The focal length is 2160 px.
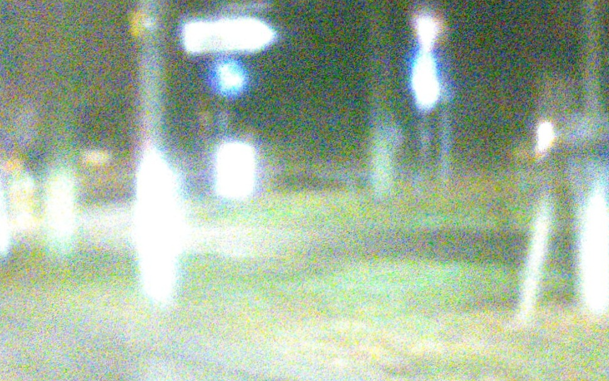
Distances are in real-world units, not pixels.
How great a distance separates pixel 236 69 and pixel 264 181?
1918mm

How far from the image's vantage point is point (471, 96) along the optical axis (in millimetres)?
46783

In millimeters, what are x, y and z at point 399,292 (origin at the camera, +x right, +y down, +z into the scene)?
(802, 855, 18355)

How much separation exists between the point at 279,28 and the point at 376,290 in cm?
1775

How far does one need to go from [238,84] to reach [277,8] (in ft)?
4.75

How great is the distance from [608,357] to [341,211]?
19.5 m

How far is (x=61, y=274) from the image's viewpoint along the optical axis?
22.1 meters

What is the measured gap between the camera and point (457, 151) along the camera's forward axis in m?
46.8

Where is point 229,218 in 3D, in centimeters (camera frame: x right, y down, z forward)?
(-116, 42, 3341)

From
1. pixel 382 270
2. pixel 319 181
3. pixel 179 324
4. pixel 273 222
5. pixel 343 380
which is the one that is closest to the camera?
pixel 343 380

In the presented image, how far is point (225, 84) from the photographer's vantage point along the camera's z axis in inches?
1435

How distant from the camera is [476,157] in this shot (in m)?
46.8

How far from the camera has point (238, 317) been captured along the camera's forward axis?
16.2 m

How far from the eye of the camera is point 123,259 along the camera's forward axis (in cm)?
2343

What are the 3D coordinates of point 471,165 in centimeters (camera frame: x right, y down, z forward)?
(359, -54, 4666)

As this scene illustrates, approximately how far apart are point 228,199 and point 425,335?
22.4 m

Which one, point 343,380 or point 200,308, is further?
point 200,308

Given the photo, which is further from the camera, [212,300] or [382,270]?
[382,270]

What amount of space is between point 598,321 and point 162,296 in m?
5.43

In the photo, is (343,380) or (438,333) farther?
(438,333)

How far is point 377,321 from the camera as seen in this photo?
15.6 m

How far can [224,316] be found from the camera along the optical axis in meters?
16.1

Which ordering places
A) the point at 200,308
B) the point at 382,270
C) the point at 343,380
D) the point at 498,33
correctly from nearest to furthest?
the point at 343,380 → the point at 200,308 → the point at 382,270 → the point at 498,33
